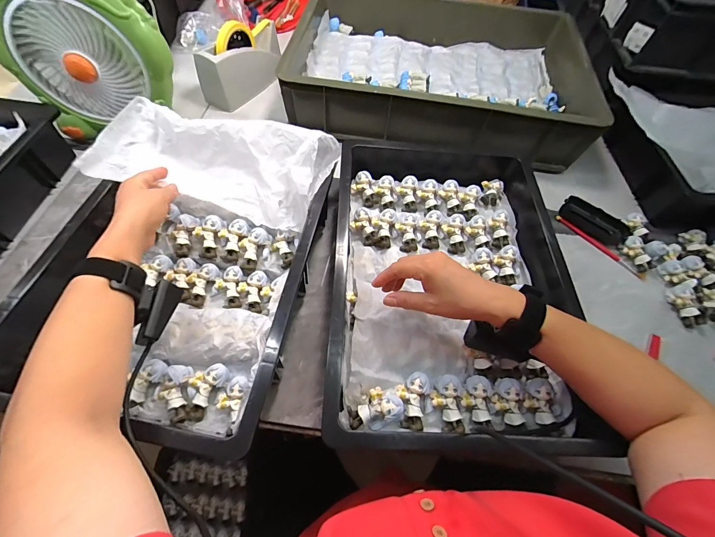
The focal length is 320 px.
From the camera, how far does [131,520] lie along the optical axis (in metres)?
0.194

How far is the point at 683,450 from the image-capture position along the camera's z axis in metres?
0.254

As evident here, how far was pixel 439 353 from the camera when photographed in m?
0.418

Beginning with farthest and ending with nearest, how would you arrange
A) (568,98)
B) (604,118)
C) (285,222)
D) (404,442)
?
(568,98) → (604,118) → (285,222) → (404,442)

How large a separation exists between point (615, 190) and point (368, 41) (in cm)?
61.6

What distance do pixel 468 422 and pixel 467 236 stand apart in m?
0.272

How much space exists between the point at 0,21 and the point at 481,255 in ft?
2.478

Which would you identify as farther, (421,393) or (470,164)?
(470,164)

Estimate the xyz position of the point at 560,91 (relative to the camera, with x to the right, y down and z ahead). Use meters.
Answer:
(0.412, -0.357, 0.656)

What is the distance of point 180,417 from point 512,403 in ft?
1.246

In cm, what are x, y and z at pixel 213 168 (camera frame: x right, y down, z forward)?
(-21.6, -15.0, 48.7)

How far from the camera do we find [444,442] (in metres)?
0.314

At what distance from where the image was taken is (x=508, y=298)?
341 mm

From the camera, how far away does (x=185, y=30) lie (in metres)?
0.757

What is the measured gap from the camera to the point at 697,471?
0.240 m

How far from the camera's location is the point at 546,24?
70.8cm

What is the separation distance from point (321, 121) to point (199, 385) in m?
0.499

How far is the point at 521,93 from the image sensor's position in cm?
67.8

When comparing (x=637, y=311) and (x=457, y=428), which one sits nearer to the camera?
(x=457, y=428)

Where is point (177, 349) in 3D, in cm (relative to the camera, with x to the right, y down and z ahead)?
(-22.2, 10.0, 40.1)

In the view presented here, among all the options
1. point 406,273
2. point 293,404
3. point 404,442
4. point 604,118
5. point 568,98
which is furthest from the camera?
point 568,98

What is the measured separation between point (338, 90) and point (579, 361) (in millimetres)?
541

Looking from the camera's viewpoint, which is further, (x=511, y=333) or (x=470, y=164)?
(x=470, y=164)
